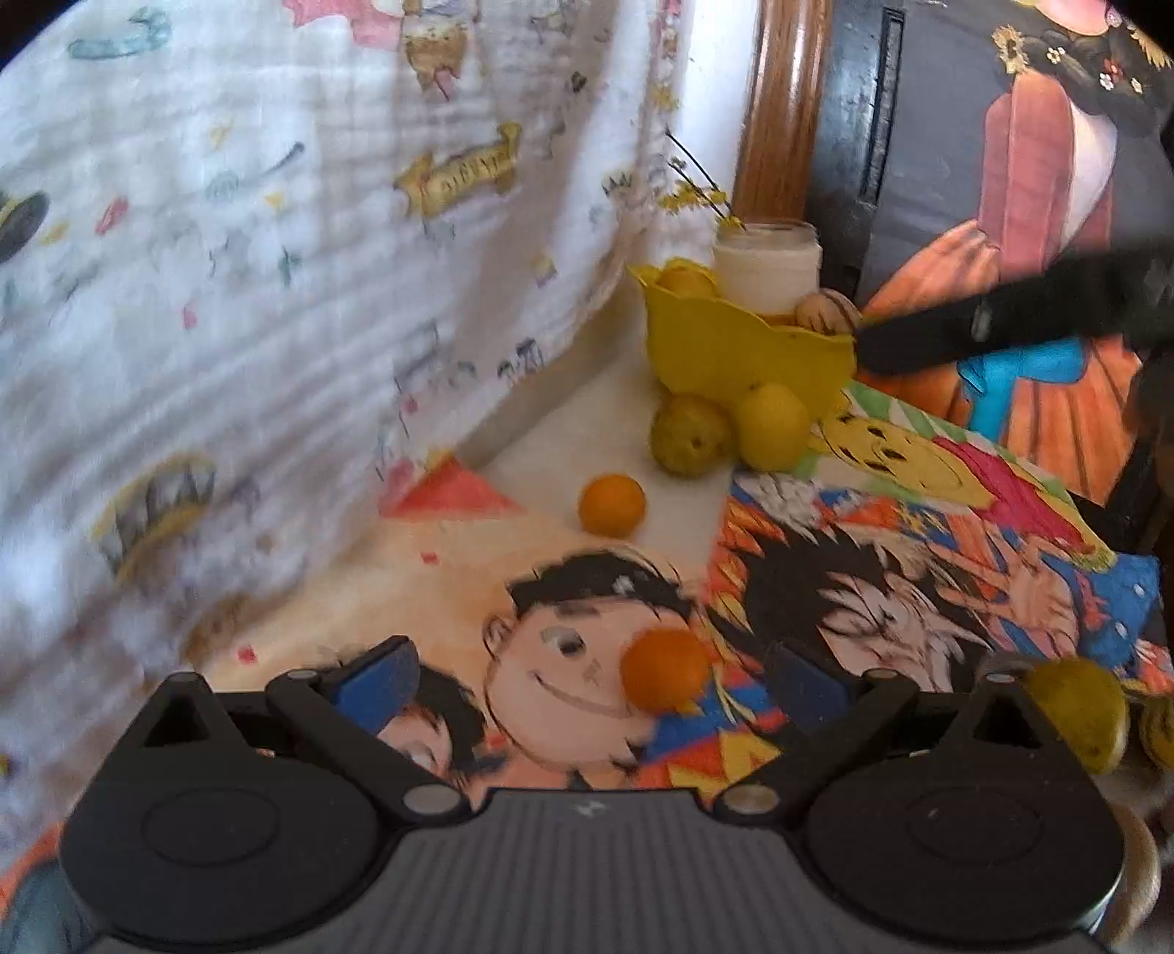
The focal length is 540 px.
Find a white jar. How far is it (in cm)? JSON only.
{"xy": [768, 263], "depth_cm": 34.0}
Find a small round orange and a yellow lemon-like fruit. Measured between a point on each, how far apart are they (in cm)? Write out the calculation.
Small round orange: at (613, 501), depth ≈ 26.3 cm
Yellow lemon-like fruit: at (690, 439), depth ≈ 30.9 cm
Offset across the image ≈ 5.9 cm
Depth offset = 30.9 − 26.3 = 4.6 cm
Straight-line distance = √(offset across the image² + depth offset²) = √(5.9² + 4.6²) = 7.5 cm
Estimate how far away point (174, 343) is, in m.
0.083
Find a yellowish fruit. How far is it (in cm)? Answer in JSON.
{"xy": [772, 422], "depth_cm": 32.6}
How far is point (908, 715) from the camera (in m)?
0.081
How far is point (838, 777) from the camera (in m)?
0.065
